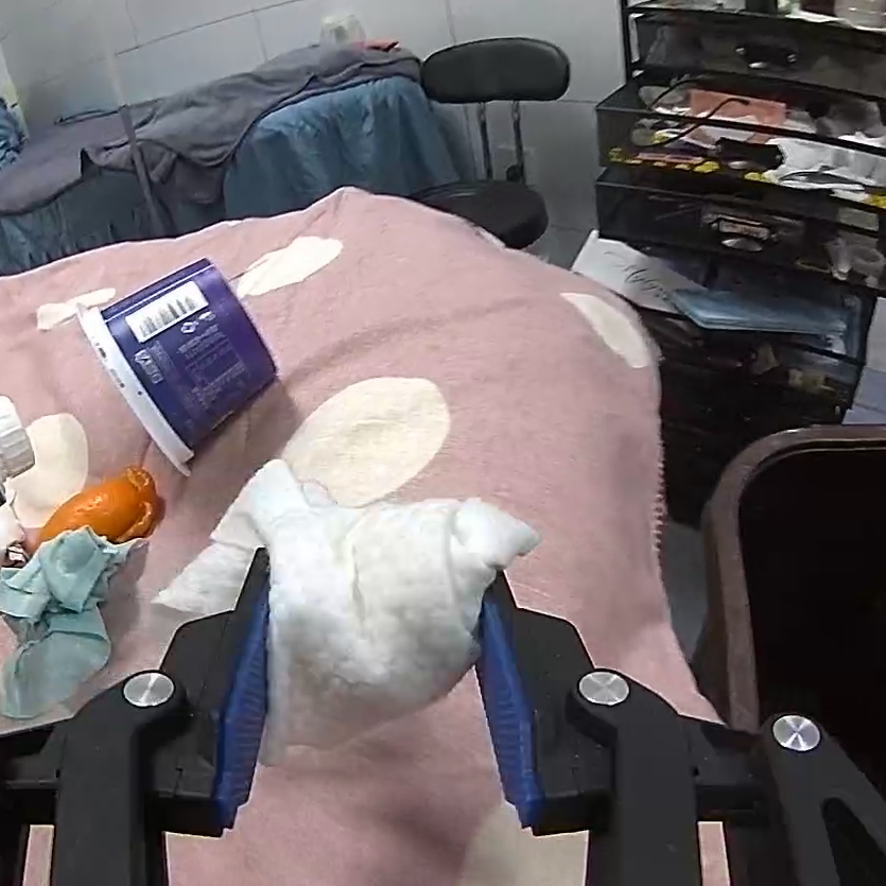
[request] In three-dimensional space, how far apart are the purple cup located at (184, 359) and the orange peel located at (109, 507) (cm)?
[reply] 9.1 centimeters
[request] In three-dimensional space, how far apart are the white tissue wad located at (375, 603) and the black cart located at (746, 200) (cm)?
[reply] 62.4 centimeters
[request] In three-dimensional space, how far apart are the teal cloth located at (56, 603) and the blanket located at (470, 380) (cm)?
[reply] 19.4 centimeters
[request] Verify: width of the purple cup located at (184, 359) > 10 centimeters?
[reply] no
